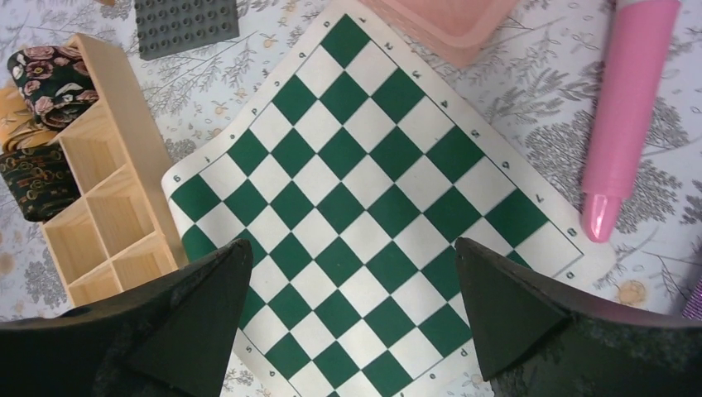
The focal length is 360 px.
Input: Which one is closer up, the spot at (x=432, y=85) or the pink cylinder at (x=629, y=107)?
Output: The pink cylinder at (x=629, y=107)
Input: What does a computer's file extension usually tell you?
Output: It usually tells you what type of file it is, such as a picture or a text document.
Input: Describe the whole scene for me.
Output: A green and white checkered mat lies at an angle on a tablecloth with a plant pattern, with two dark gripper fingers in front of it. To the left are a wooden tray with compartments and some dark floral fabric, and a grey studded piece is at the top. A pink plastic container is also near the top, and a long pink object lies to the right.
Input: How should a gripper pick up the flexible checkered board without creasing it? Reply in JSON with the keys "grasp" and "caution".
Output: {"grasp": "pinch one edge or corner and lift it slowly", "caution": "let it bend gently and avoid folding it sharply"}
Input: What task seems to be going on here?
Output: The gripper seems to be positioned over a flexible board, perhaps to pick it up, roll it or straighten it, though the exact task isn't clear.
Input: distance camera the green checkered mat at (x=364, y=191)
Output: 33.8 cm
